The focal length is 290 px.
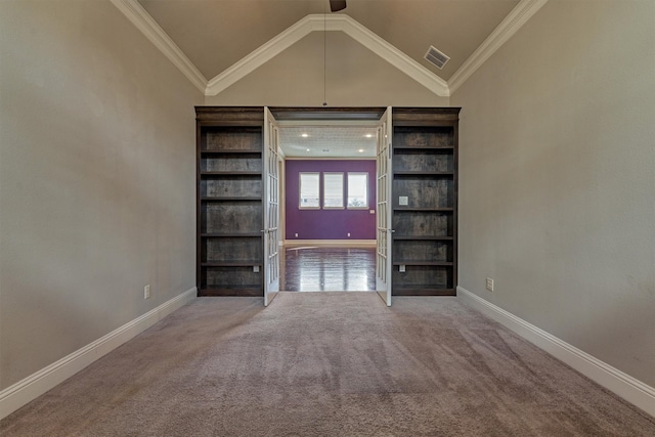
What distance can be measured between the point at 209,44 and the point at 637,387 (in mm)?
4454

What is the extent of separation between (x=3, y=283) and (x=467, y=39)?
406 centimetres

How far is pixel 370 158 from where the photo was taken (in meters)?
9.73

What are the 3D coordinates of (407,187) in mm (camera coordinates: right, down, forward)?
(1093, -418, 3949)

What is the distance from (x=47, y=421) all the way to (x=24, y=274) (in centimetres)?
76

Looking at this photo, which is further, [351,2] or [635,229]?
[351,2]

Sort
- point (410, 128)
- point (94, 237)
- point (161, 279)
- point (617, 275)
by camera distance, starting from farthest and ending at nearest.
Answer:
point (410, 128) → point (161, 279) → point (94, 237) → point (617, 275)

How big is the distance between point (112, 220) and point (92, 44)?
1.25 metres

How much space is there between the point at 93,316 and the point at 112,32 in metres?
2.13

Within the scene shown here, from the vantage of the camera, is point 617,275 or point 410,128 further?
point 410,128

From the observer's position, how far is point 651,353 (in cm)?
151

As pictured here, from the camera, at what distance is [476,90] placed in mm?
3217

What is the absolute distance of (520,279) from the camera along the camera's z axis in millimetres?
2510

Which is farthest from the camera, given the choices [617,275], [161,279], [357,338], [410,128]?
[410,128]

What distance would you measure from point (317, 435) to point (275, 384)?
0.49 metres

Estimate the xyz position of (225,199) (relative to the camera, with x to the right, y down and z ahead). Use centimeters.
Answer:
(-133, -25, 379)

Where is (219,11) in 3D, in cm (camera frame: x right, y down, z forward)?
(-108, -206, 290)

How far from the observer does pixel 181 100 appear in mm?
3340

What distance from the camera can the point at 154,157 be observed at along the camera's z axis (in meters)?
2.79

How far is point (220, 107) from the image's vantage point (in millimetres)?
3695

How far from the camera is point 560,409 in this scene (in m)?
1.53

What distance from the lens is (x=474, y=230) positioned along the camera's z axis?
3301 millimetres
